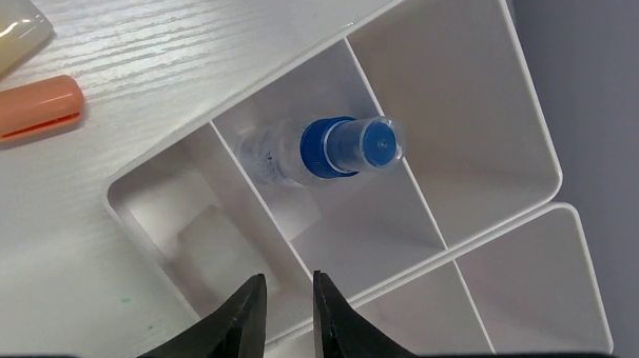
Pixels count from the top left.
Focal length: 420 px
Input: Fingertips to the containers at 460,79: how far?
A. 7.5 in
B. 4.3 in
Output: B
